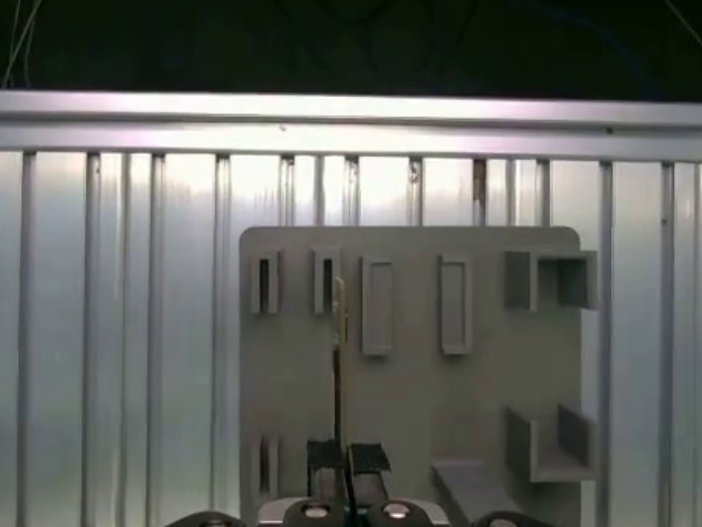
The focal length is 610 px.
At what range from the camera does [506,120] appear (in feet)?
1.25

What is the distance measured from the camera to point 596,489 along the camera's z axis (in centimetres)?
39.5

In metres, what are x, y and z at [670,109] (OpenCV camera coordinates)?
(0.200, -0.097, 0.390)

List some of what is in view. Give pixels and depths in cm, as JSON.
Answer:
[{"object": "ribbed metal table", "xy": [48, 367], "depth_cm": 36.2}, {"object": "matte grey slotted fixture plate", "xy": [430, 383], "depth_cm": 37.5}]

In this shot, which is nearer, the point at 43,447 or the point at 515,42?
the point at 43,447

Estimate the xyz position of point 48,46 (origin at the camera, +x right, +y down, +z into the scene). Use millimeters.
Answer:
(-605, -434, 1153)

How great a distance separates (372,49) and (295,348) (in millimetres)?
971

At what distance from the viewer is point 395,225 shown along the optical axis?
0.38 metres

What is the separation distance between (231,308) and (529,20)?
109.8 cm

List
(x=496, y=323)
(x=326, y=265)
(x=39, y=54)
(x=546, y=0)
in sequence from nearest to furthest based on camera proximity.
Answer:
(x=326, y=265), (x=496, y=323), (x=39, y=54), (x=546, y=0)

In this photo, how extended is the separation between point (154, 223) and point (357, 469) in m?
0.27

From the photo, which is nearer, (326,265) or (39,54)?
(326,265)

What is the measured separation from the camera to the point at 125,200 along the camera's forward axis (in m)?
0.37

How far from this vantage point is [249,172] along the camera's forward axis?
37.1 cm

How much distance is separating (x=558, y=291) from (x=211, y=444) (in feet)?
0.76

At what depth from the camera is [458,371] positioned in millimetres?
377

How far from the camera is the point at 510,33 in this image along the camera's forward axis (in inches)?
48.56

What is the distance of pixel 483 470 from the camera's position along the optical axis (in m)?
0.37
